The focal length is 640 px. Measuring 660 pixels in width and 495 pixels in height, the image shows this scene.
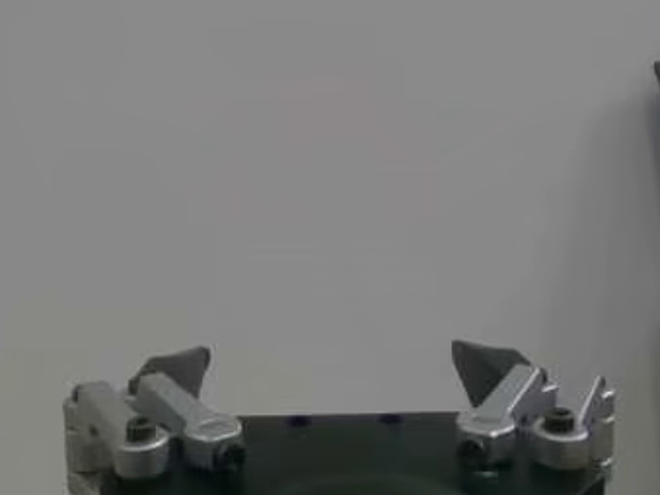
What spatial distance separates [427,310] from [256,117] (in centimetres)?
24.1

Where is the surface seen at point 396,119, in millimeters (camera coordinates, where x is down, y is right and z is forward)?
(-122, 63, 612)

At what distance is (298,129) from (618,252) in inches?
13.29

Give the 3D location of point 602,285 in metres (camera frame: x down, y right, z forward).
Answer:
(0.037, 0.267, 0.636)

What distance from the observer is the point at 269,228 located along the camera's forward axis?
59.4 centimetres

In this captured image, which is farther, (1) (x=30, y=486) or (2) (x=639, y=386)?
(2) (x=639, y=386)

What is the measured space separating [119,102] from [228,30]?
12.1 centimetres

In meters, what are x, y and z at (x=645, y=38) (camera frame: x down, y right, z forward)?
(-0.217, 0.326, 0.658)

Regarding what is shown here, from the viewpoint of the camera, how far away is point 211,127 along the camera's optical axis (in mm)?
590

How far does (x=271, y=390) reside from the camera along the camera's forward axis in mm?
589

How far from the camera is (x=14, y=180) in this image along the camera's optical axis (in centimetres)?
57.0

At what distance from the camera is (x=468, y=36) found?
0.626 meters

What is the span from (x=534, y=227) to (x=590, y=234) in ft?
0.195

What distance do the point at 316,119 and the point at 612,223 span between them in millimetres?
311

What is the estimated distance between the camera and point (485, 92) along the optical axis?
2.056ft

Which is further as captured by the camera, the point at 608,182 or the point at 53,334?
the point at 608,182

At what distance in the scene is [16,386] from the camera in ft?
1.860

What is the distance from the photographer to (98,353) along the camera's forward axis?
579mm

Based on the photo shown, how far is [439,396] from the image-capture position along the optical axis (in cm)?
60.5

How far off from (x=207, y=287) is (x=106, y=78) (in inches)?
8.37
